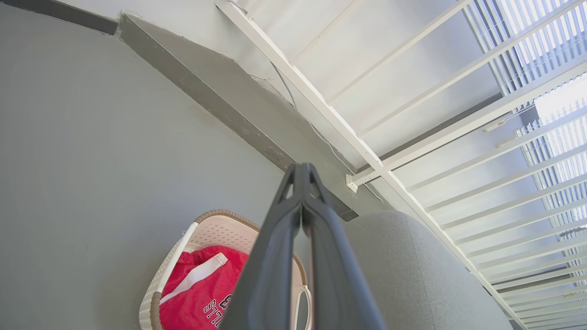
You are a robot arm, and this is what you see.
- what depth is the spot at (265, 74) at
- 92.4 centimeters, roughly.
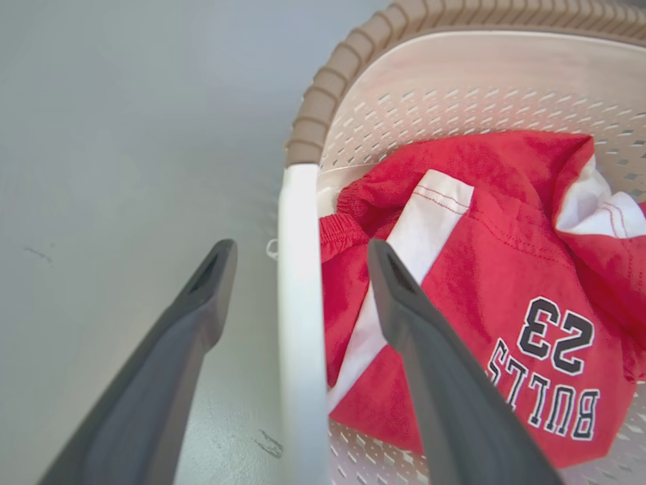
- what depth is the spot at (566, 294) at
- 16.5 centimeters, roughly.
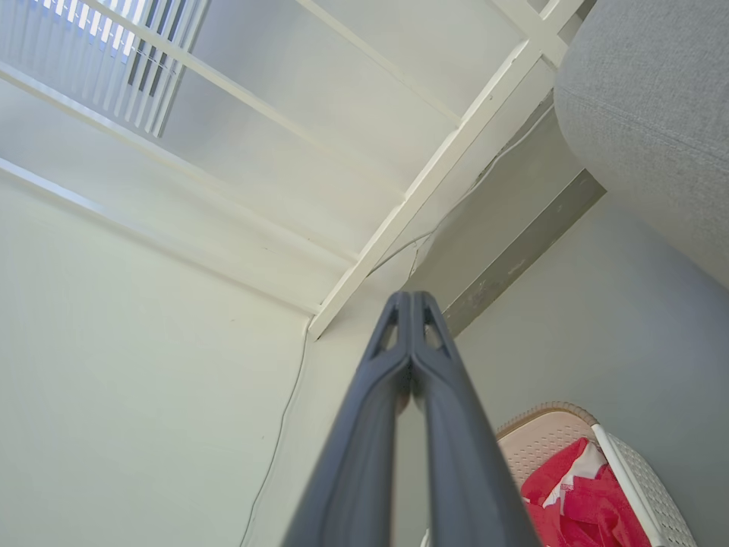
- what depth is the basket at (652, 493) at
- 30.0 centimeters, roughly.
